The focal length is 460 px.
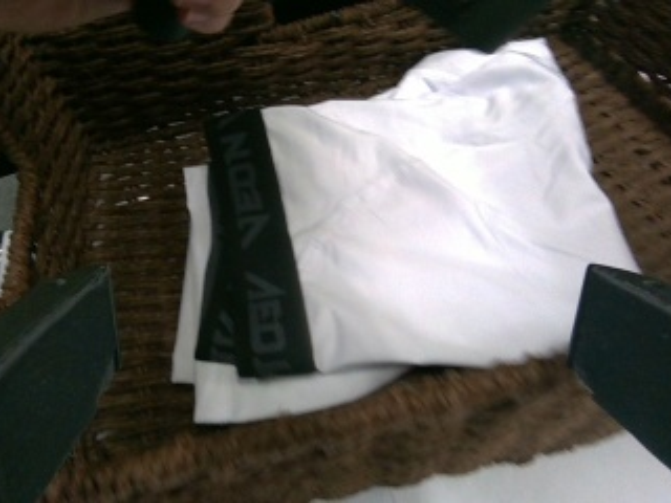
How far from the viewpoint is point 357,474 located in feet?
0.530

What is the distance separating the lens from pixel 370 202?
26.2cm

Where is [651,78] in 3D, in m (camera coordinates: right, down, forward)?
(0.200, -0.110, 0.306)

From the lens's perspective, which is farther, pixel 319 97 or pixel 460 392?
pixel 319 97

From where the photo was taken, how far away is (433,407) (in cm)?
11.2

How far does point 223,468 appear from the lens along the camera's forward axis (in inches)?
4.32

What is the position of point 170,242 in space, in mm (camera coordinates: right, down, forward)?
(-100, -6, 271)

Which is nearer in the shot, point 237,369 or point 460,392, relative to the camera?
point 460,392

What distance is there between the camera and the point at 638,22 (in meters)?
0.300

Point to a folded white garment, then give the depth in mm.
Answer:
(441, 242), 247 mm

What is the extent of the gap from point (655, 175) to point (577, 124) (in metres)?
0.052

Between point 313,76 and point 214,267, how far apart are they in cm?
15.8

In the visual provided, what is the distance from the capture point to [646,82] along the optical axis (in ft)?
1.013

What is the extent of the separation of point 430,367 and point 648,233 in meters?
0.139

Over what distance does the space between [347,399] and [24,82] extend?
242mm

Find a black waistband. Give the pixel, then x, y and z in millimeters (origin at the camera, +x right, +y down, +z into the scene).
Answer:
(261,252), at (-41, 1, 245)

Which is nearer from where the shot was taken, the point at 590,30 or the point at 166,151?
the point at 166,151

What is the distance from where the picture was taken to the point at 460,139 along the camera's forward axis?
27.7 cm

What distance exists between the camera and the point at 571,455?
20.1cm
